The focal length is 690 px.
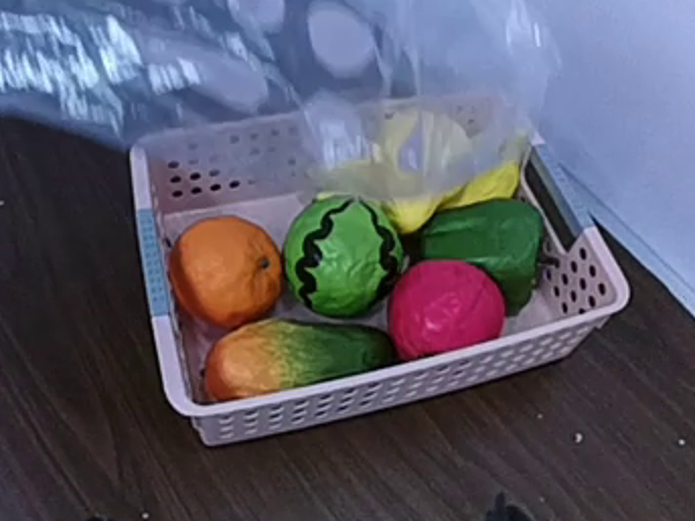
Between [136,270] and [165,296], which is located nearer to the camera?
[165,296]

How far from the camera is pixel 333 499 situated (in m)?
0.42

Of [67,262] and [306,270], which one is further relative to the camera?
[67,262]

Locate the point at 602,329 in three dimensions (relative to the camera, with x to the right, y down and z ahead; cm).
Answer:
(19.8, 5.6, 50.9)

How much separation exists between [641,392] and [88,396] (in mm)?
394

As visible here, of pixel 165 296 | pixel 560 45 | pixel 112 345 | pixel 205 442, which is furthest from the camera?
pixel 560 45

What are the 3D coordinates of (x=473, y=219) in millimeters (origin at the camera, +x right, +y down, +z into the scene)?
(88, -27, 475)

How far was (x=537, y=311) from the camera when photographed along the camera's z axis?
0.51 meters

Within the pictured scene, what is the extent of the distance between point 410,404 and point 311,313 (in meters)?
0.10

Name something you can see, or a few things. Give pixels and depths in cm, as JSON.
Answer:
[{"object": "food", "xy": [345, 256], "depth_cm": 42.9}]

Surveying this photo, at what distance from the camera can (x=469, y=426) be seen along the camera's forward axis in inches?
17.89

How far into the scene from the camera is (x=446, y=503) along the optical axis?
422 millimetres

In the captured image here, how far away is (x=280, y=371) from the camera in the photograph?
0.40 meters

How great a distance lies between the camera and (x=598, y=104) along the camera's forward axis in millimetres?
548

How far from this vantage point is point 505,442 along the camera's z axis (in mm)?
450

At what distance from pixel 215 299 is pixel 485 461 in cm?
20.6

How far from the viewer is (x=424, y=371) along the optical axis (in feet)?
1.33

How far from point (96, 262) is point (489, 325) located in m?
0.28
